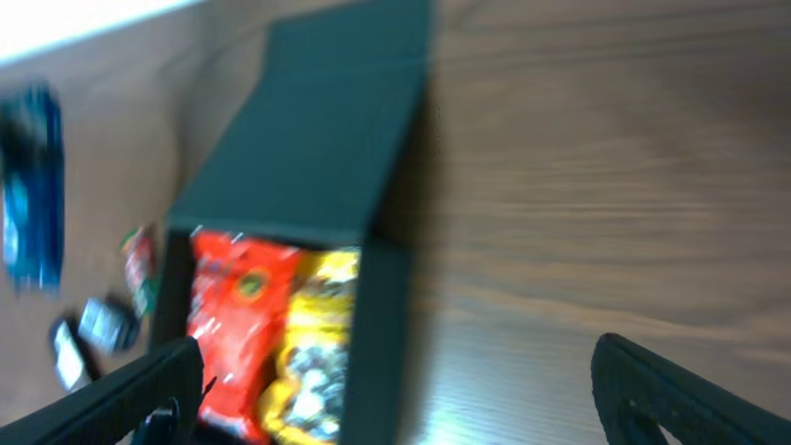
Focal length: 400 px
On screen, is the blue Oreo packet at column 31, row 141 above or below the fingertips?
Above.
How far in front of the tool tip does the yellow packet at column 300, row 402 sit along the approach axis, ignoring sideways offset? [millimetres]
149 mm.
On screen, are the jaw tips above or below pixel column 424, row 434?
Above.
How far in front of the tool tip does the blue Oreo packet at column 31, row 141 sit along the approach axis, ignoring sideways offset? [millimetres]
269 mm.
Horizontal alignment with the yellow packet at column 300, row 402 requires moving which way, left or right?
Left.
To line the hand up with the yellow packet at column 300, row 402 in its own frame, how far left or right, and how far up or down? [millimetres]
Left by 71 mm, down by 184 mm.
